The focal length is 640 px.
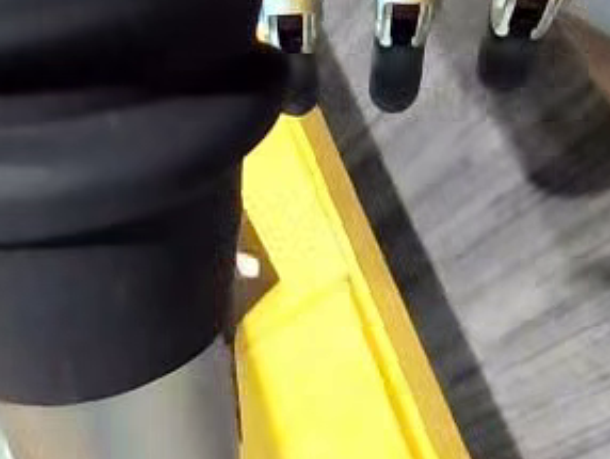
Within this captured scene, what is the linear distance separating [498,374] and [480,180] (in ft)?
0.68

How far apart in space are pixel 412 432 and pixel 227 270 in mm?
428

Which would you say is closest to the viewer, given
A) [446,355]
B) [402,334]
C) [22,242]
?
[22,242]

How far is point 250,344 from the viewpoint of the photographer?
1.907 ft

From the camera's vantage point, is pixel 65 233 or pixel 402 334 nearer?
pixel 65 233

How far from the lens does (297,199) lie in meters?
0.57

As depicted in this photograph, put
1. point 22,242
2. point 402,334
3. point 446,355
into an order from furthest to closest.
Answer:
point 446,355
point 402,334
point 22,242

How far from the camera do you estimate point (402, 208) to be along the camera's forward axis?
0.77 meters

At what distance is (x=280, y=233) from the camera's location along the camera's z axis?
0.57 m

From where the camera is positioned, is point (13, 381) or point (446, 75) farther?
point (446, 75)

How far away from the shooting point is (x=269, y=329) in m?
0.57

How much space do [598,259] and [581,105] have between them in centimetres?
15.3

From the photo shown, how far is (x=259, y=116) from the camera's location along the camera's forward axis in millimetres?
59

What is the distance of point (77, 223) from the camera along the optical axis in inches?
2.02

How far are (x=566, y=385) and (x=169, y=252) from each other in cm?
63.5

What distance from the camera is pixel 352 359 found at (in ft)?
1.67

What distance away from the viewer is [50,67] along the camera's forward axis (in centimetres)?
4.7

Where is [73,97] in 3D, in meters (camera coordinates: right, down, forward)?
(-0.018, -0.010, 0.050)

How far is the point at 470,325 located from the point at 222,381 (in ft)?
2.15

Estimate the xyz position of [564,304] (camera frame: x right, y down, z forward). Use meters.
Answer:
(0.251, 0.072, 0.631)

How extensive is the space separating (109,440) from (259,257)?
52.2 cm

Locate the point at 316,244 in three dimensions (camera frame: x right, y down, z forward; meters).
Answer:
(0.010, 0.013, 0.546)

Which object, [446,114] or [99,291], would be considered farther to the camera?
[446,114]
